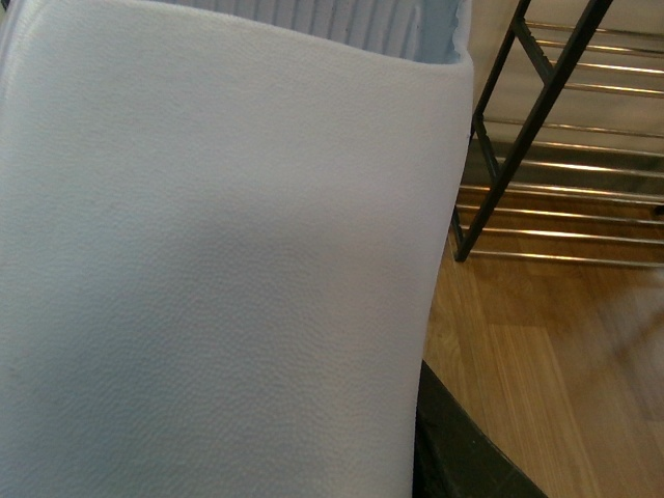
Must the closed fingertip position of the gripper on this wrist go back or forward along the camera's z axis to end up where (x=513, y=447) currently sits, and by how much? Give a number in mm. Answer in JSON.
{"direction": "forward", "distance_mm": 413}

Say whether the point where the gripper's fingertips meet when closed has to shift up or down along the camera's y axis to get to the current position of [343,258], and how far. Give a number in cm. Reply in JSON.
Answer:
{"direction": "up", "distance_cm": 2.1}

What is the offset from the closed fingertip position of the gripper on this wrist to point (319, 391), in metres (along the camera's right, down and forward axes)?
(-0.011, 0.000, -0.038)

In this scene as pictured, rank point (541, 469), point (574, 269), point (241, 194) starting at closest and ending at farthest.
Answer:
point (241, 194) → point (541, 469) → point (574, 269)

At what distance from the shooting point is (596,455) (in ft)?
1.675

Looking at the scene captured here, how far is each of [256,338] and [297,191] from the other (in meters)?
0.023

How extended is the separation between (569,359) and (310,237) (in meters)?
0.638

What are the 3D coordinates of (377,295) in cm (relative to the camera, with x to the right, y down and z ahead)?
(0.7, 0.6, 6.6)

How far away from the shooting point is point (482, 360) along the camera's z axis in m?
0.580

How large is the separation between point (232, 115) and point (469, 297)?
62.5cm

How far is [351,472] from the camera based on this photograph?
0.198ft

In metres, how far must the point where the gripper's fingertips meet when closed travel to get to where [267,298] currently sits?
0.046

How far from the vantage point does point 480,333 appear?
60.2 cm

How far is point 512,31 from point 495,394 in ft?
1.473

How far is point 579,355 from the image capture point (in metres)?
0.586

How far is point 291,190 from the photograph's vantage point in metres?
0.062

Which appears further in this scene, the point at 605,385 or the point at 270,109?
the point at 605,385

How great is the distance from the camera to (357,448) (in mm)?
63

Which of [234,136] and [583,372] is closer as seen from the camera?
[234,136]

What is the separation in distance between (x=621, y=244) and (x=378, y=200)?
29.74 inches

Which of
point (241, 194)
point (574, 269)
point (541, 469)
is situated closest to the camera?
point (241, 194)

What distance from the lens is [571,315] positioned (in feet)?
2.050

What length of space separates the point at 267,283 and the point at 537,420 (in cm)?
58.6

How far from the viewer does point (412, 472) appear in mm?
67

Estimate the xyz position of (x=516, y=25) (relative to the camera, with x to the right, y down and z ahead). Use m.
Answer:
(0.204, -0.253, 0.453)

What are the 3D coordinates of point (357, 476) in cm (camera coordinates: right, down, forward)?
(0.4, 3.3, 6.1)
